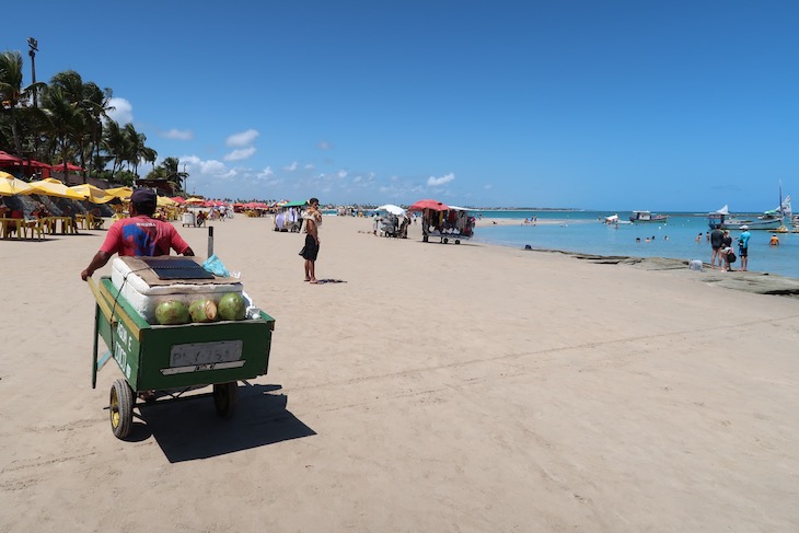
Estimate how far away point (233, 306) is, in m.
3.406
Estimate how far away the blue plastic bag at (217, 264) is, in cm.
399.6
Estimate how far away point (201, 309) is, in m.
3.291
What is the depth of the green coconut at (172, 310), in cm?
318.9
